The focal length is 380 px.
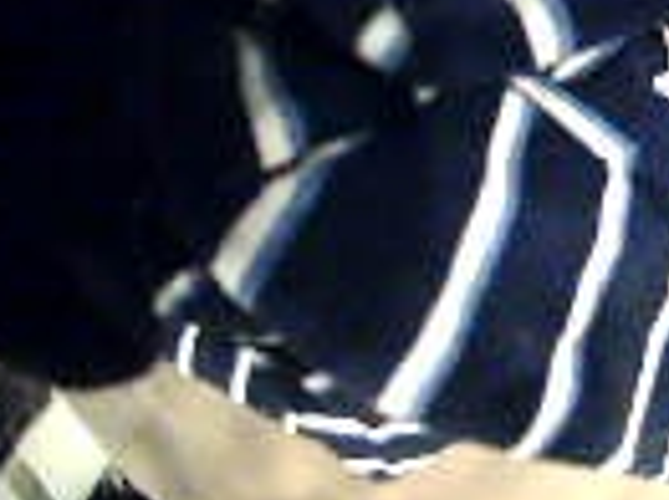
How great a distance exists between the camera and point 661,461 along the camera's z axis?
7.2 centimetres

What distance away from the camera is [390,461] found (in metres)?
0.158

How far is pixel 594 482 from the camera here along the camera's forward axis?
0.524 feet

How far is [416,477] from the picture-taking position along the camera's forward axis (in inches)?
7.75

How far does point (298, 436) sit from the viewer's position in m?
0.212

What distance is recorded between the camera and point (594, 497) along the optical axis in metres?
0.164

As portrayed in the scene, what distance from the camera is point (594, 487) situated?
6.34 inches

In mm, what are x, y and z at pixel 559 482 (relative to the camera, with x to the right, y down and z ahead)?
(105, 132, 167)

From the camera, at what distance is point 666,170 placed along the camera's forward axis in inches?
2.63

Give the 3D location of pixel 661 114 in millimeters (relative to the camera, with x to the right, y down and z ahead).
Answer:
(75, -36, 68)

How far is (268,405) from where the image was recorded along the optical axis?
0.620ft
